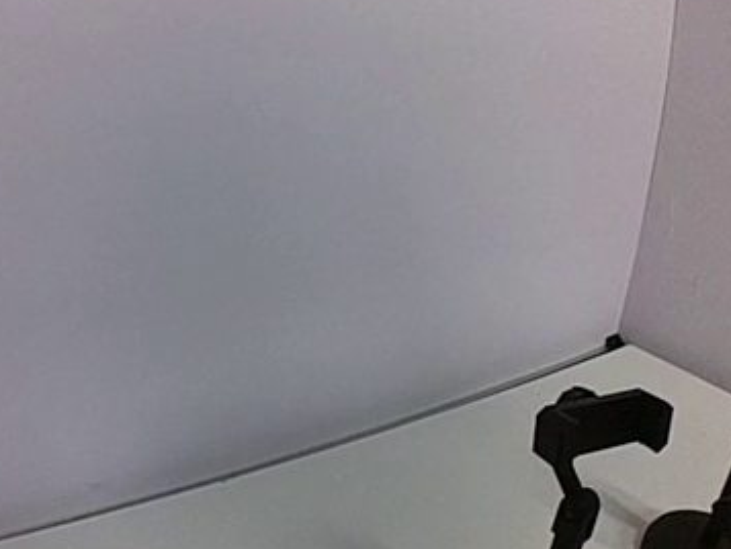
Q: How far is point column 521, row 7 from me, looking through this camera?
A: 26.2 inches
Q: How far is point column 173, row 392 from me, looking through this camera?
A: 21.9 inches
Q: How far is point column 19, row 273 from me, looking through this camera?
A: 17.6 inches
Q: How far is point column 299, row 240 from me, looking through this camera?
A: 23.2 inches
Q: How far is point column 474, row 445 from me, looking through this camera?
A: 26.5 inches
Q: How far is point column 297, row 111 from me, looking through this camera?
A: 21.5 inches
Q: Work out how far point column 523, row 474 is from the camera's viewpoint.
A: 24.8 inches
Q: How far would I have to move to get from point column 521, row 7 to point column 297, row 111 in a straight line?
A: 11.1 inches
